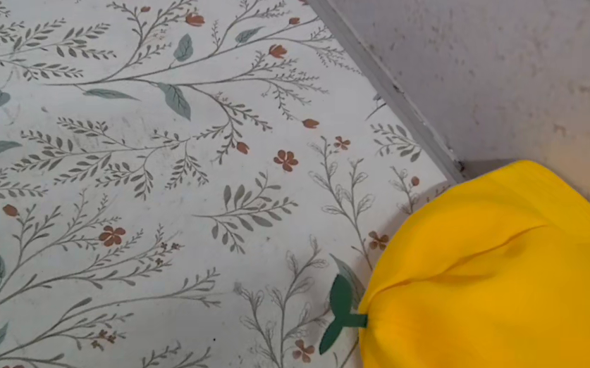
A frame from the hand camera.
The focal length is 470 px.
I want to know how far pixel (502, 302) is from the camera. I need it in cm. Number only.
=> 25.1
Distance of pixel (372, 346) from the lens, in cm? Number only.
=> 24.9
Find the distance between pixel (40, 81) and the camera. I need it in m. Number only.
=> 0.324
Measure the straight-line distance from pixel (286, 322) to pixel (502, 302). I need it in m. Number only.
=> 0.109
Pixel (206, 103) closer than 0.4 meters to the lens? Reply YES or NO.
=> YES
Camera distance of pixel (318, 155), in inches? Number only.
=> 13.5
